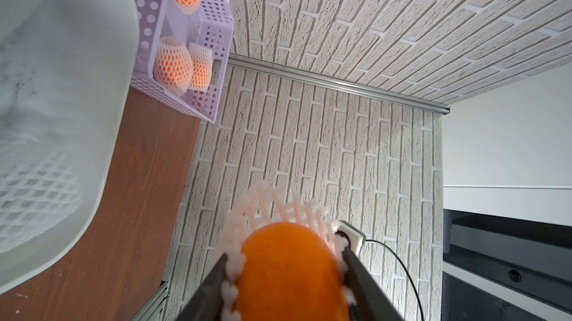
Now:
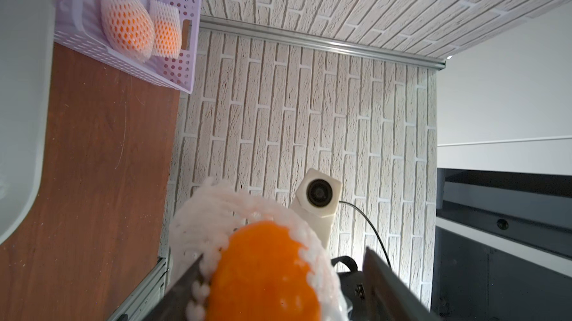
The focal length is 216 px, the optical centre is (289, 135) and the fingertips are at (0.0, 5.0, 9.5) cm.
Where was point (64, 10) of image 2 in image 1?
[140, 62]
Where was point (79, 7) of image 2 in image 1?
[152, 60]
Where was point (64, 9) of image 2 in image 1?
[139, 61]
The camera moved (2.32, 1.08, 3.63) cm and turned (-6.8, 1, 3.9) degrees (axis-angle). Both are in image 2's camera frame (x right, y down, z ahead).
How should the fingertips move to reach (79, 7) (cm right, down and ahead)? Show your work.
Same point in image 1: (152, 60)
Lens distortion: small
With the camera's turn undone = (152, 60) rotated by (6.8, -1, -3.9) degrees = (134, 39)
Disparity in x = 134 - 79 = 55 px
Pixels from centre = 134 - 289 = -155 px
Depth = (focal length · move right - pixels from centre · move ahead) / disparity = (216 · 2.32 - (-155) · 3.63) / 55 = (501.12 - (-562.65)) / 55 = 1063.77 / 55 = 19.3 cm
Right of the camera ≈ -18.8 cm
Down from the camera ≈ -10.8 cm
Offset = (right, down, depth) - fingertips = (-18.8, -10.8, 19.3) - (0.0, 5.0, 9.5) = (-18.8, -15.8, 9.8) cm
Between the fingers? no
